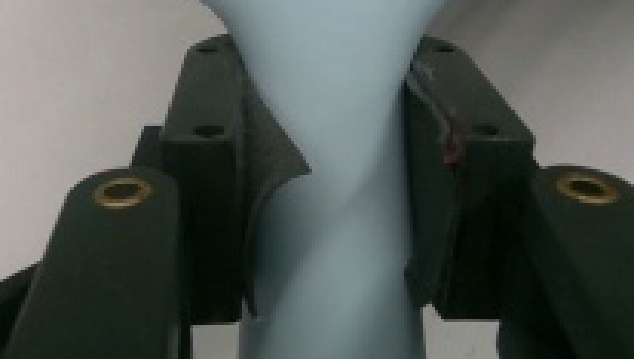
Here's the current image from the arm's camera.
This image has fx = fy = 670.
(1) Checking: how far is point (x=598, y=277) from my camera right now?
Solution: Depth: 6.5 centimetres.
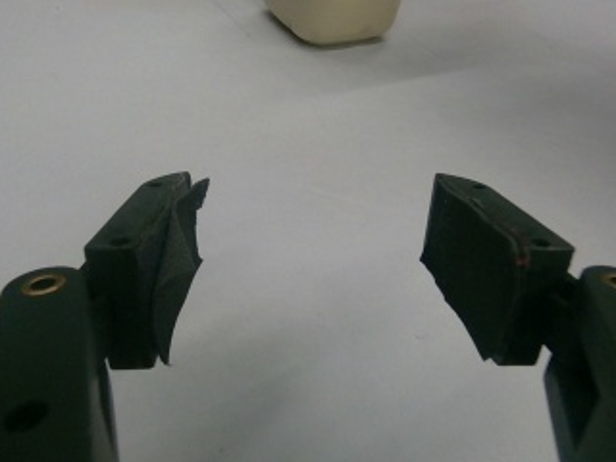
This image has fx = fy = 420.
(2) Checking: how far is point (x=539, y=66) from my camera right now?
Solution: Depth: 31.9 centimetres.
